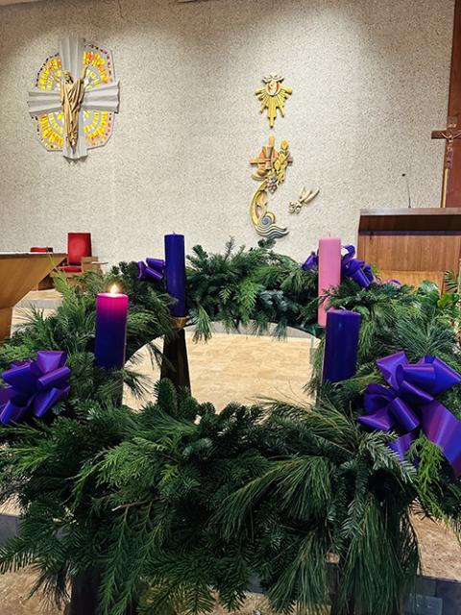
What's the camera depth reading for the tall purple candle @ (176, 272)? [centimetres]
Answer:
roughly 218 centimetres
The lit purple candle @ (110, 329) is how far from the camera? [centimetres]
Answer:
roughly 177 centimetres
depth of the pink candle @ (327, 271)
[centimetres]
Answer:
roughly 217 centimetres
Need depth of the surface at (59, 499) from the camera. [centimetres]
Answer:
roughly 158 centimetres
